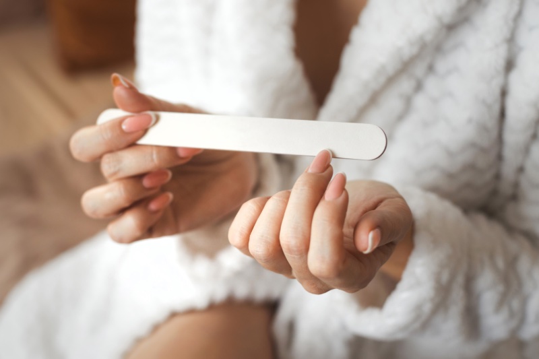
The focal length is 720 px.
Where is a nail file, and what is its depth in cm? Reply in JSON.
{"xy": [261, 135], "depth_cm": 42.7}
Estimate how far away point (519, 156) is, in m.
0.509
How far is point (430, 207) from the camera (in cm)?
49.1
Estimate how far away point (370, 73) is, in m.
0.521
